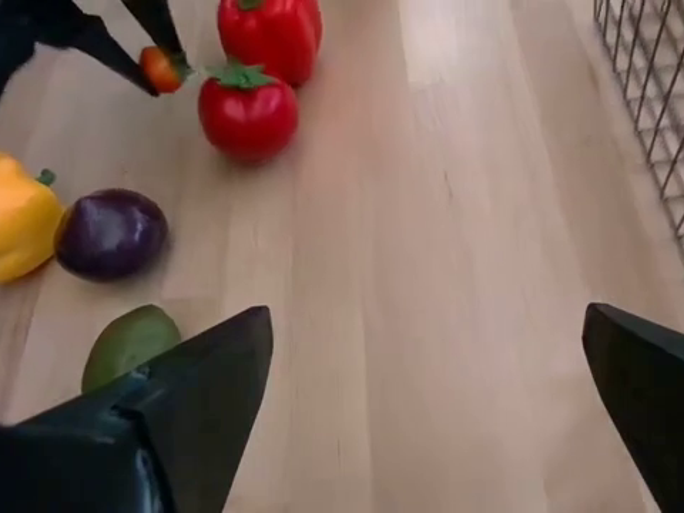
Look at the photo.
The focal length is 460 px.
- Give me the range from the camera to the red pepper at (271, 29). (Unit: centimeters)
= 33.7
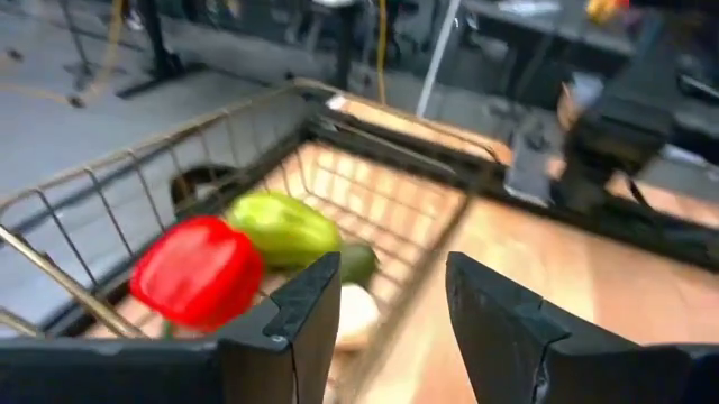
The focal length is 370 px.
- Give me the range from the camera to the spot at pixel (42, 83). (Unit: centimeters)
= 232.1
